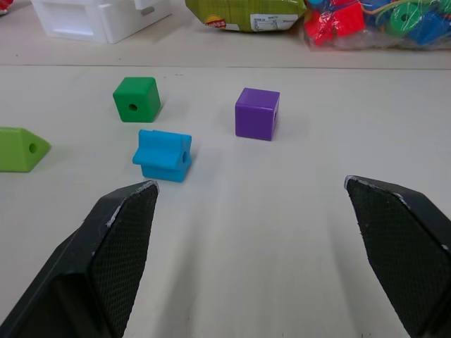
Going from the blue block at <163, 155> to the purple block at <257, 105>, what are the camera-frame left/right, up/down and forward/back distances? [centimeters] 6.2 cm right, 3.6 cm up, 2.3 cm forward
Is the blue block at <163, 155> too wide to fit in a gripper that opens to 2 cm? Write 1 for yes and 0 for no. 1
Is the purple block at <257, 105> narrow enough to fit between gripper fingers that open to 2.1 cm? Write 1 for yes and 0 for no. 0
